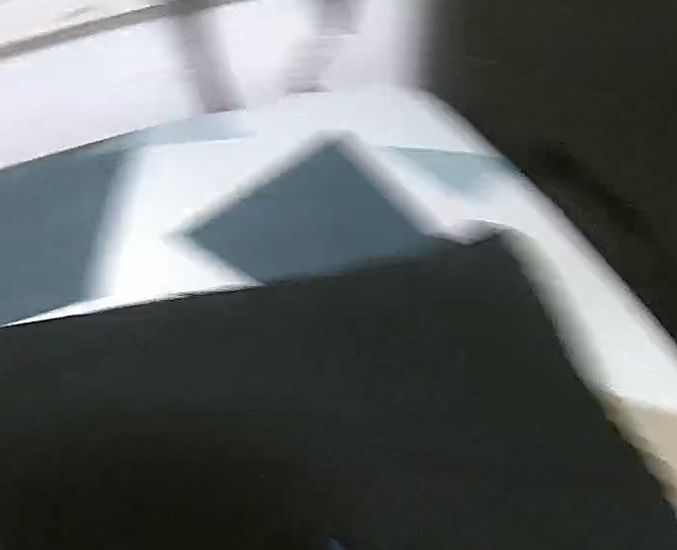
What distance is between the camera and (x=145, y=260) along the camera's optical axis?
280 mm

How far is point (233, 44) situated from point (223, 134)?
0.054 meters

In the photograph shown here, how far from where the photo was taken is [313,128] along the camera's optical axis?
0.358 meters

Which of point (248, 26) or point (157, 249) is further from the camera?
point (248, 26)

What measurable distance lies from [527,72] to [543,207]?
62mm

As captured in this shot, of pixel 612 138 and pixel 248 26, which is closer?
pixel 612 138

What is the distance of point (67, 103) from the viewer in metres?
0.342

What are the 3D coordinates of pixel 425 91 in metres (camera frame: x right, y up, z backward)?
(0.051, 0.102, -0.397)

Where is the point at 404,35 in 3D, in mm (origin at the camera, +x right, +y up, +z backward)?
(43, 139, -409)

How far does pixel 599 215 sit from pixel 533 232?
0.103 ft

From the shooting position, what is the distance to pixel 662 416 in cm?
23.2

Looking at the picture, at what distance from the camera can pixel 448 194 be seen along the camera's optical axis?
0.320m

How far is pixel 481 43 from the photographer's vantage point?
13.50 inches

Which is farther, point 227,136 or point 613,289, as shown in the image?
point 227,136

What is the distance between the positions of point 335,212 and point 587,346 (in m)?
0.117

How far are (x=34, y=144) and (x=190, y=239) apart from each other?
123 mm

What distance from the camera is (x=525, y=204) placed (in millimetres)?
319

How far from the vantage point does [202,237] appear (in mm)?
290

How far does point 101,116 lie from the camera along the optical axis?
0.355 m

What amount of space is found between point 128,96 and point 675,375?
11.22 inches

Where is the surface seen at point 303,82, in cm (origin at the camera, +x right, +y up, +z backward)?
(-1.6, 10.7, -39.6)
